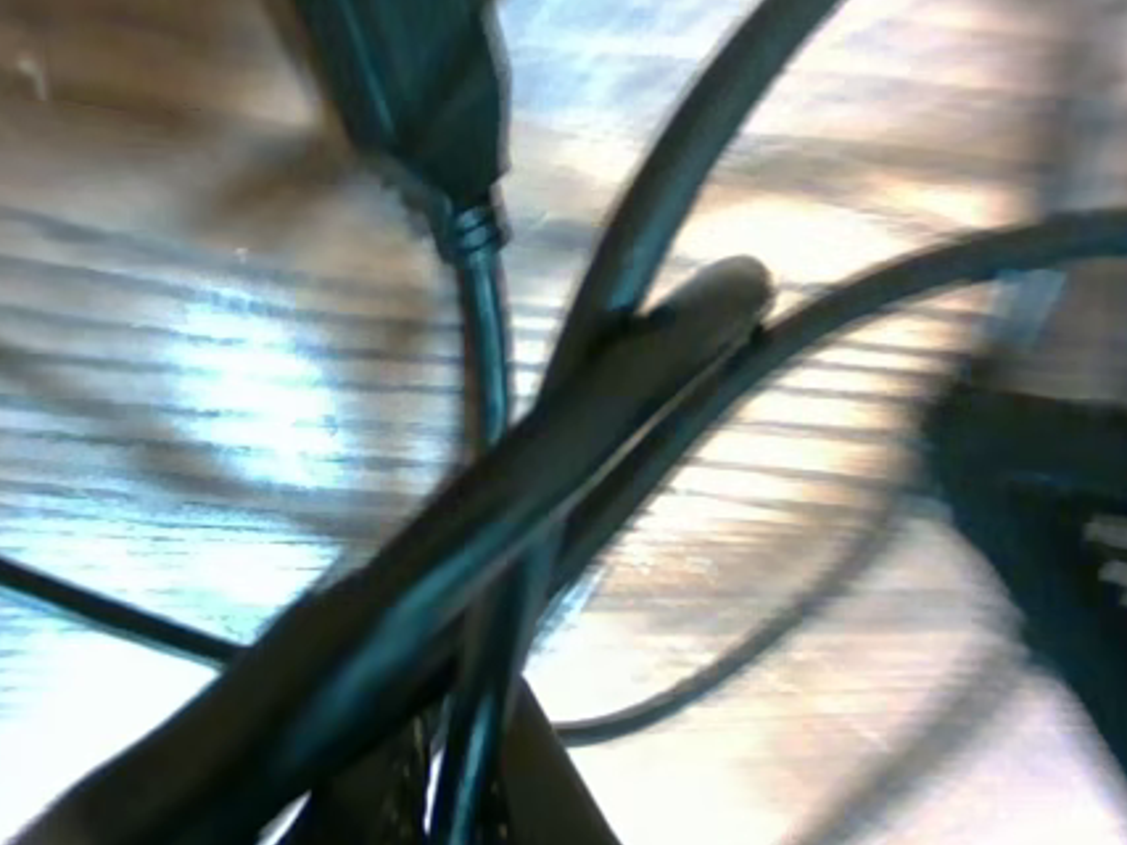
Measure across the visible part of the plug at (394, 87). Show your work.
Actual size ≈ 1.6 cm
Opposite edges: (336, 107), (496, 53)
Apparent size = √((496 − 336)² + (107 − 53)²) = 169 px
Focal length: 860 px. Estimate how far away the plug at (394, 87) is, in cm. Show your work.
Distance from the camera = focal length × actual size ÷ apparent size = 860 × 1.6 ÷ 169 = 8.1 cm
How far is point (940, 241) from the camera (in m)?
0.11
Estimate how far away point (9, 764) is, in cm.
12.7
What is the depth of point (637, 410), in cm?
9.1
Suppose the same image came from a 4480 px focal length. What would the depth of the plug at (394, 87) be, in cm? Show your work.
Distance from the camera = focal length × actual size ÷ apparent size = 4480 × 1.6 ÷ 169 = 42.4 cm
